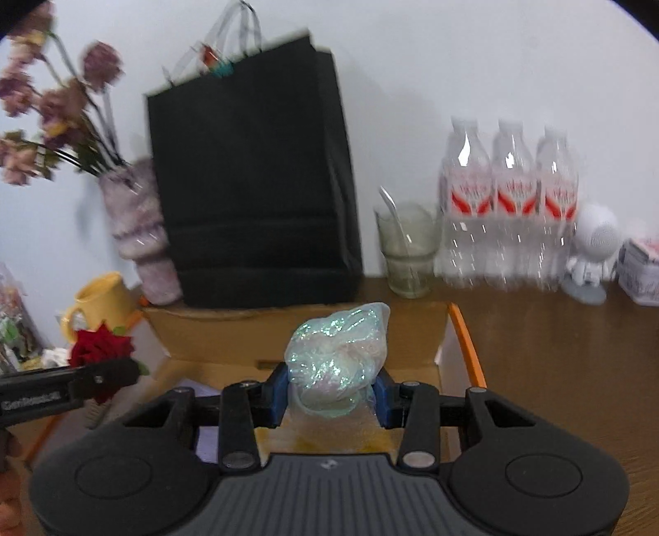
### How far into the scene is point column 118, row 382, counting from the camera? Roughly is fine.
0.14 m.

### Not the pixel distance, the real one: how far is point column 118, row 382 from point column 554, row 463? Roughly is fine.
0.20 m.

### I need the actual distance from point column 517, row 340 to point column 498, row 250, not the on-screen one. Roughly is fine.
0.13 m.

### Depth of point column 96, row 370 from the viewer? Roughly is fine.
0.13 m.

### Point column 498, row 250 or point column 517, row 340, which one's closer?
Point column 517, row 340.

